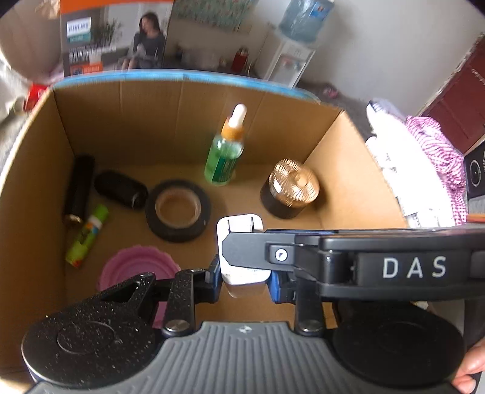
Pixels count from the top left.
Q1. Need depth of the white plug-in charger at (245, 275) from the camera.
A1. It's roughly 112 millimetres from the lens.

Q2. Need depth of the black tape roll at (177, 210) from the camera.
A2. It's roughly 227 millimetres from the lens.

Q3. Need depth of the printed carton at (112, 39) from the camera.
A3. It's roughly 583 millimetres from the lens.

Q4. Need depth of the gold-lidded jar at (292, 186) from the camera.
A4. It's roughly 242 millimetres from the lens.

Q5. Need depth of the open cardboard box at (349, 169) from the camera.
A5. It's roughly 243 millimetres from the lens.

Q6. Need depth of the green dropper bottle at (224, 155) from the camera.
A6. It's roughly 229 millimetres from the lens.

